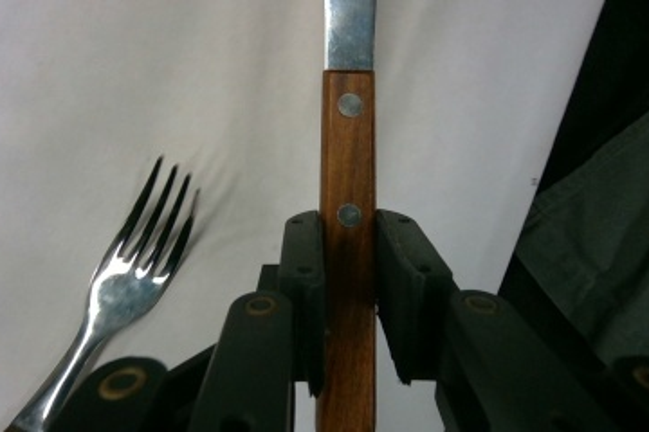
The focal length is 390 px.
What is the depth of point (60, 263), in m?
0.140
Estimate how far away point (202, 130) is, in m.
0.146
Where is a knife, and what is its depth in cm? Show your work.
Position in the image: (348, 153)
Edges: (321, 215), (374, 215)
Span in pixels = 374 - 321 = 53 px
Actual span: about 1.2 cm
Distance = focal length * actual span / span in pixels = 390 * 1.2 / 53 = 8.8 cm
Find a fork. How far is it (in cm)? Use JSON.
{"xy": [127, 288], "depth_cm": 14.0}
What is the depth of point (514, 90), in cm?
15.9
